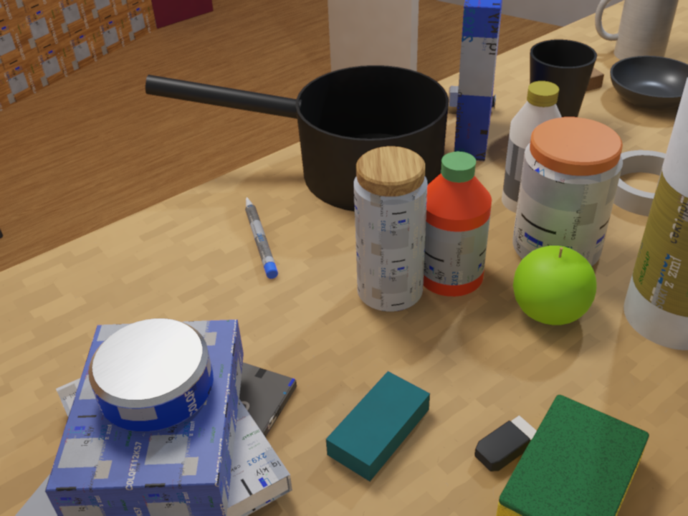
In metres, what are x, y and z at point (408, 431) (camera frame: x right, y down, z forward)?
(0.052, 0.139, 0.614)

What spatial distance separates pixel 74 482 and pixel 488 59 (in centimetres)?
59.4

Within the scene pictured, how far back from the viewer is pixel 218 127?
2808 mm

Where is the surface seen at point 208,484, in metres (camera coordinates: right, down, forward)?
(-0.089, 0.150, 0.504)

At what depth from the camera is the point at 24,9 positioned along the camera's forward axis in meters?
2.897

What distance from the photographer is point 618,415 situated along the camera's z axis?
624 millimetres

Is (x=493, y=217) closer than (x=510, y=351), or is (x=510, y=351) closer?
(x=510, y=351)

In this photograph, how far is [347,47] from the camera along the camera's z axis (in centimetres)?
281.8

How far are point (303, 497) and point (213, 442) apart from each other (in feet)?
0.305

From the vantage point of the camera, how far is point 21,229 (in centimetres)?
237.4

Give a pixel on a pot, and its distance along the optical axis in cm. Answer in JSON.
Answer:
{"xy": [345, 114], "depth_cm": 94.1}

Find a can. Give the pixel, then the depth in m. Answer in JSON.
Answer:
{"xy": [151, 375], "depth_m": 0.531}

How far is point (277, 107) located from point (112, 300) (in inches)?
10.92

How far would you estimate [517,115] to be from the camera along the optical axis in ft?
2.575

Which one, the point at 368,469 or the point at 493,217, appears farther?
the point at 493,217

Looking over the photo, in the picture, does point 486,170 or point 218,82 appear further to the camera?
point 218,82

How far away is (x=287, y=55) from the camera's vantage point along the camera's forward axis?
10.643 ft

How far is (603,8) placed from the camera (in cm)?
107.6

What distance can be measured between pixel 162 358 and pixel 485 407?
10.60 inches
